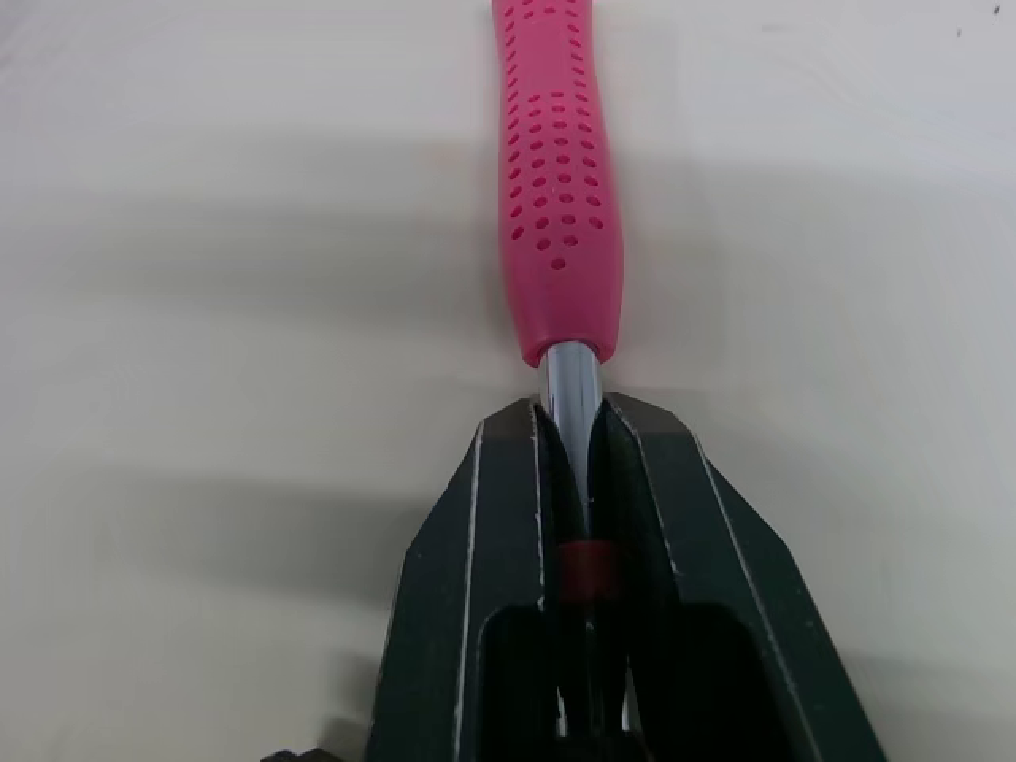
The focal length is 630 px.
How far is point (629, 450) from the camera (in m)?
0.074
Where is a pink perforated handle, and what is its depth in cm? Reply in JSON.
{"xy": [562, 250], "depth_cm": 10.0}
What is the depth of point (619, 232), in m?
0.107
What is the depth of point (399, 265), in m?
0.125
